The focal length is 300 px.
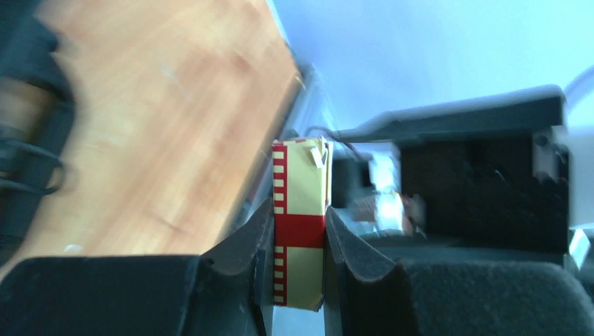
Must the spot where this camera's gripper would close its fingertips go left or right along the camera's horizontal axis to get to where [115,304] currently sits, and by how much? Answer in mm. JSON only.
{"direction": "left", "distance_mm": 18}

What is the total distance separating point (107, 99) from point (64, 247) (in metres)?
0.126

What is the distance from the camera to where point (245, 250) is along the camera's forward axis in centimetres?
8.3

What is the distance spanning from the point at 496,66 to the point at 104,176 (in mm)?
678

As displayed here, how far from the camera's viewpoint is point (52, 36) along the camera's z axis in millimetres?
185

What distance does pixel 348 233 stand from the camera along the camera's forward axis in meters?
0.100

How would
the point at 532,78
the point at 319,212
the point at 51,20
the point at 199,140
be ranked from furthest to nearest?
the point at 532,78
the point at 199,140
the point at 51,20
the point at 319,212

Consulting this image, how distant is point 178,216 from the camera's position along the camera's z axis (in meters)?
0.319

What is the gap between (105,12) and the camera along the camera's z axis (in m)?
0.265

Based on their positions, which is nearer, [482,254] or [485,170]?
[482,254]

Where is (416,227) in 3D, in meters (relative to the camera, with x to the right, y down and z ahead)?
(0.083, 0.041, 0.219)

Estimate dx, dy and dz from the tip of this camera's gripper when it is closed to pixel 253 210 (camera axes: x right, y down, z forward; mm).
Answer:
(-70, 39, 293)

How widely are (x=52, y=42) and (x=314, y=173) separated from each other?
0.634 feet

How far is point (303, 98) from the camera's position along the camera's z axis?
2.068 feet

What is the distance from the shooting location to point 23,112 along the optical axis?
0.208 m

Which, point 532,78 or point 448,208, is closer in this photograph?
point 448,208

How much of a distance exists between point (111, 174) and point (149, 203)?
46mm

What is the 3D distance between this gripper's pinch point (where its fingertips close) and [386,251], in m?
0.057

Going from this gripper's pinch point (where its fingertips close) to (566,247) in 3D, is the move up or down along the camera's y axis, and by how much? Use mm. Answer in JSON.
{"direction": "down", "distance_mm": 23}

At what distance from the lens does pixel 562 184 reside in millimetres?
165

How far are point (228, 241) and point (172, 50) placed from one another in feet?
1.012

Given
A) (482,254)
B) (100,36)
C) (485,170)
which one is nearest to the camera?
(482,254)

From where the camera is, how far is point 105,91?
26.0 cm

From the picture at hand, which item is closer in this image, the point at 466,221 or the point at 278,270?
the point at 278,270

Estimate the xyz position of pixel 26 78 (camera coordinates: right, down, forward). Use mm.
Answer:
(-162, -55, 176)

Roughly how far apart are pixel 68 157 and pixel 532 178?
320 millimetres

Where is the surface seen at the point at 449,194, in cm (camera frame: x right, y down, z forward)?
(10.0, 1.6, 20.4)
